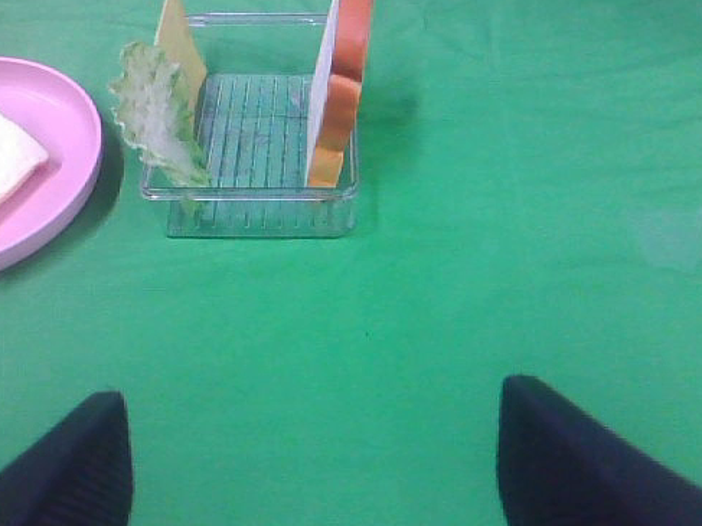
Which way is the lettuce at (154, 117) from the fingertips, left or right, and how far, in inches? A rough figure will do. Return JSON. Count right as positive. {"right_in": -3}
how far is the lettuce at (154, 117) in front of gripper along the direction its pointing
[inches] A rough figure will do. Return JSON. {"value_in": 13}
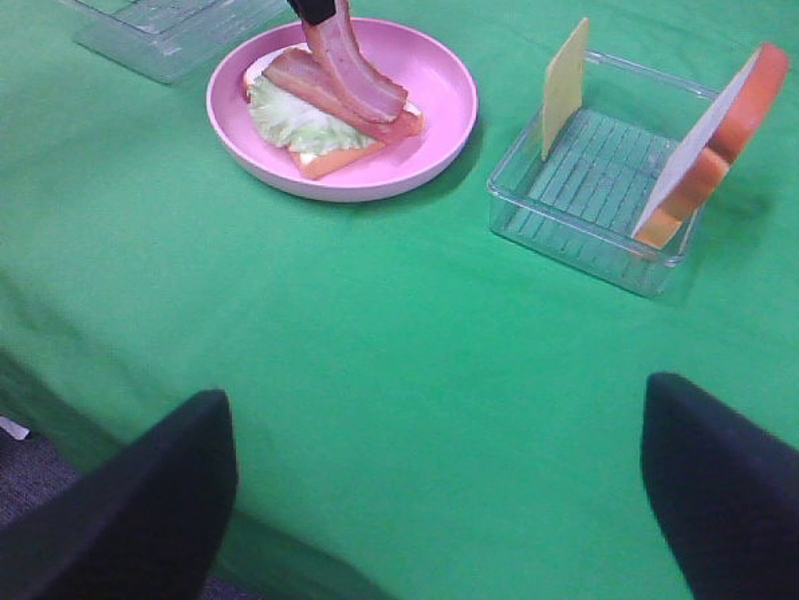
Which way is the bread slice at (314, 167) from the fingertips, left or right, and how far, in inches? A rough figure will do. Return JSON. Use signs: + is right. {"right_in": -3}
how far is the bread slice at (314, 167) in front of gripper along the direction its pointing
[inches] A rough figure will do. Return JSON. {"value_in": 15}
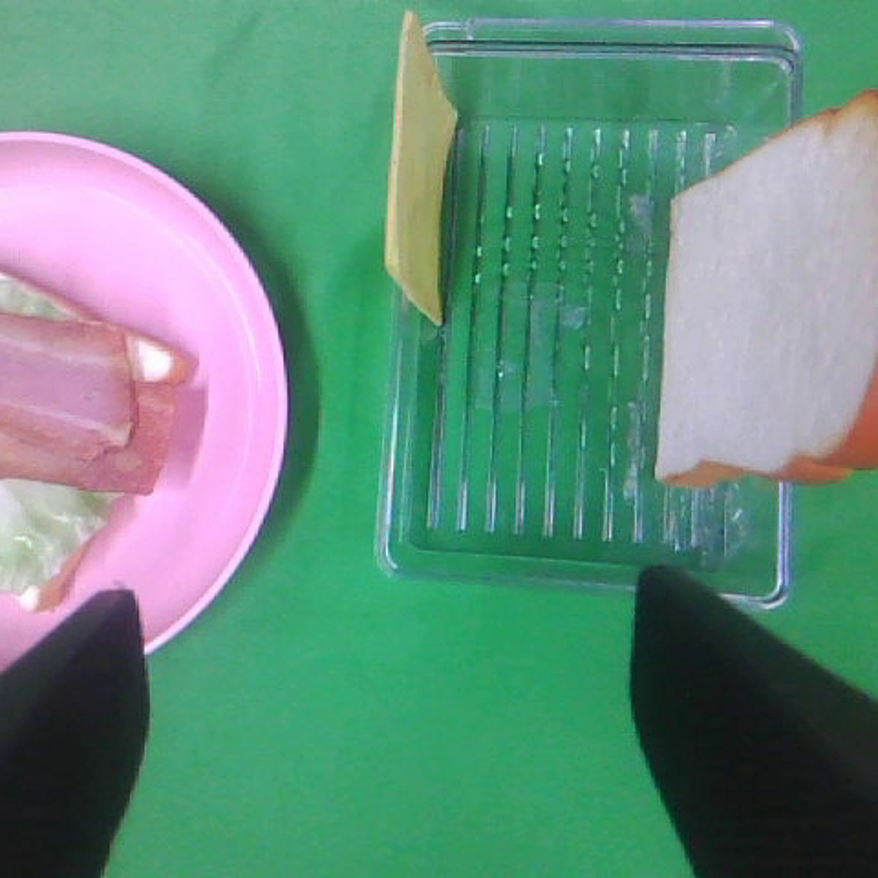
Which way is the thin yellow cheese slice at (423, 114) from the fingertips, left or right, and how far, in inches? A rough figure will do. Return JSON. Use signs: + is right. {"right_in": 1}
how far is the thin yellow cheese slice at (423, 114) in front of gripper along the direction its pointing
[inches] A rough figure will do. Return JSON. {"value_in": 9}
